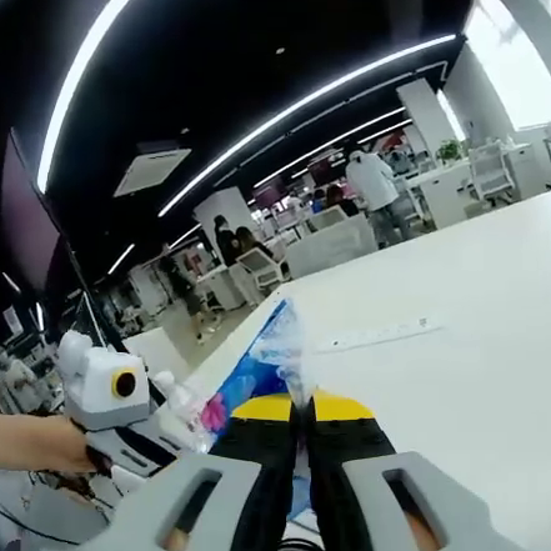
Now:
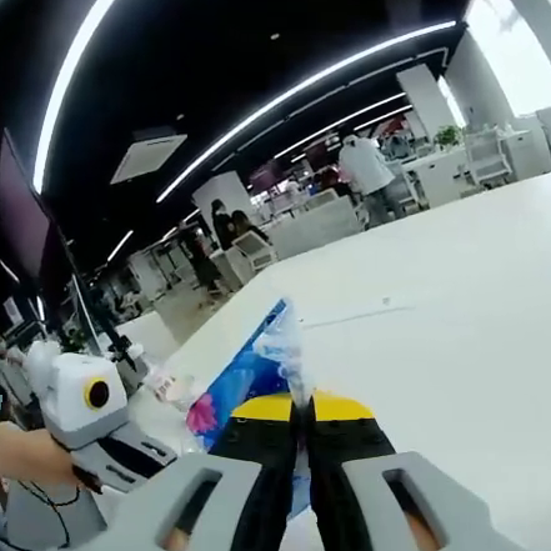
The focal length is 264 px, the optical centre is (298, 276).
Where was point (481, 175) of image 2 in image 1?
[485, 190]
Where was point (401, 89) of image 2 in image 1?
[401, 103]
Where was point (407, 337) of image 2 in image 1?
[452, 357]
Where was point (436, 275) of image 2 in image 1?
[467, 294]
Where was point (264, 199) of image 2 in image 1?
[264, 215]
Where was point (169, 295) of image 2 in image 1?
[169, 310]
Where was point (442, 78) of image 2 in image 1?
[441, 91]
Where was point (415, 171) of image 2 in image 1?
[419, 187]
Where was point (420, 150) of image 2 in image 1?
[422, 165]
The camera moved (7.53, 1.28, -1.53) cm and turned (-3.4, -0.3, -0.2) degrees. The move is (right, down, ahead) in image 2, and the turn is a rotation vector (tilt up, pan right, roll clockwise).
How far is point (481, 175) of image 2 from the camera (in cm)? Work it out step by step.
Same point in image 1: (485, 190)
Lens distortion: too large to triangulate
Depth by eye ≈ 217.4 cm
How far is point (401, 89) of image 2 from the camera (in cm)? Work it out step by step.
Same point in image 1: (401, 103)
Lens distortion: too large to triangulate
Depth by eye ≈ 412.8 cm
